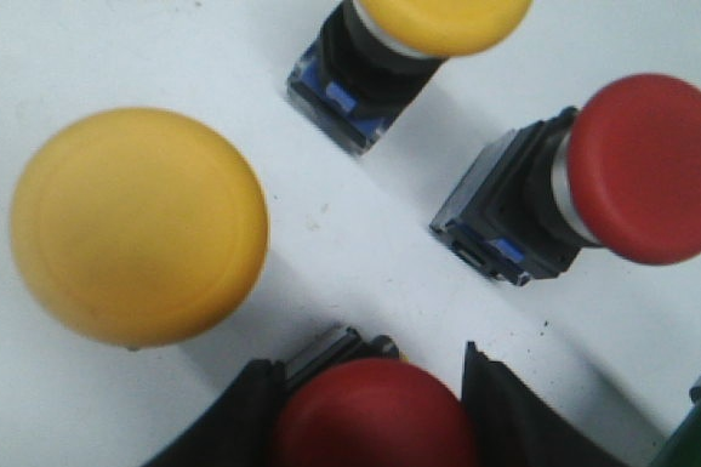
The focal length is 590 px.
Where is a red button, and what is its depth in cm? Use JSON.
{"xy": [654, 164], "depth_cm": 11.5}
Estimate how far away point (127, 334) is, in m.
0.092
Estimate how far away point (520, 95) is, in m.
0.195
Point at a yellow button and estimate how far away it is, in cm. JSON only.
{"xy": [140, 212], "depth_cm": 9.2}
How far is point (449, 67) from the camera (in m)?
0.189
